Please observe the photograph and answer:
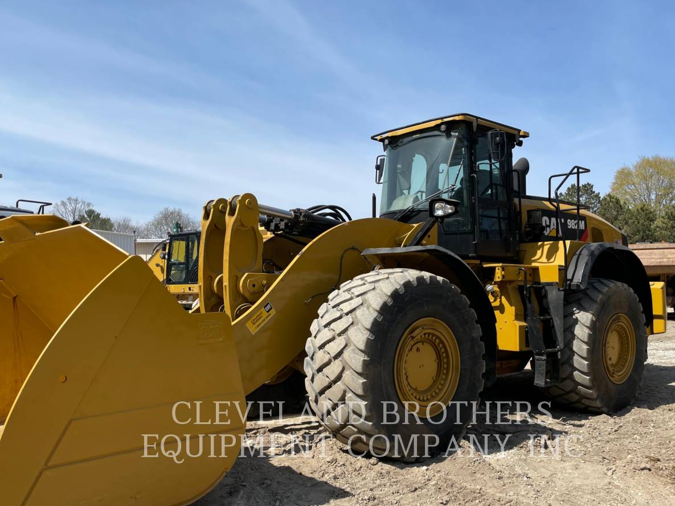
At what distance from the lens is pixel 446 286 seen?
4303 mm

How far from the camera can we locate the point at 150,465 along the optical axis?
2.83 meters

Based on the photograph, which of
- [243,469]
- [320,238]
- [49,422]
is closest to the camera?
[49,422]

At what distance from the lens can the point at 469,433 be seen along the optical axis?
4703mm

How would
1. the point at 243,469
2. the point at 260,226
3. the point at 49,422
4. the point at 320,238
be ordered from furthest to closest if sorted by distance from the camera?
the point at 260,226 > the point at 320,238 > the point at 243,469 > the point at 49,422

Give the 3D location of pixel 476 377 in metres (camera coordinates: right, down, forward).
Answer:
(1.06, 0.94, 4.42)

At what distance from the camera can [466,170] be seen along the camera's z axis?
5.71 meters

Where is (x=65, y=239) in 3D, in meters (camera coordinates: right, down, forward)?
(-1.63, -0.08, 3.56)

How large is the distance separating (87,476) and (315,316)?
2040mm

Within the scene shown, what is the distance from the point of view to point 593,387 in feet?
18.1

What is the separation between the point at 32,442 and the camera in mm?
2473

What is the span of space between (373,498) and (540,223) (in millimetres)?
4253

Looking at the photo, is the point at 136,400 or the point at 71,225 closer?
the point at 136,400

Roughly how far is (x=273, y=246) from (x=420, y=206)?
1503 millimetres

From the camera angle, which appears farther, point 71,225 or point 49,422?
point 71,225

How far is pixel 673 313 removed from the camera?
19573 mm

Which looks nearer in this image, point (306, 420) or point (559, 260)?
point (306, 420)

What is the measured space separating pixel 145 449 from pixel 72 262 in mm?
1400

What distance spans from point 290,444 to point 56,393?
2018 mm

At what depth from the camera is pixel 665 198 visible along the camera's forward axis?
45.6 meters

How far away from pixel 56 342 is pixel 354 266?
2457mm

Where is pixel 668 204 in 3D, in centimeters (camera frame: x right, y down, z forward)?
(2557, -373, 4513)

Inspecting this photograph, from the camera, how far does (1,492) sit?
237 centimetres
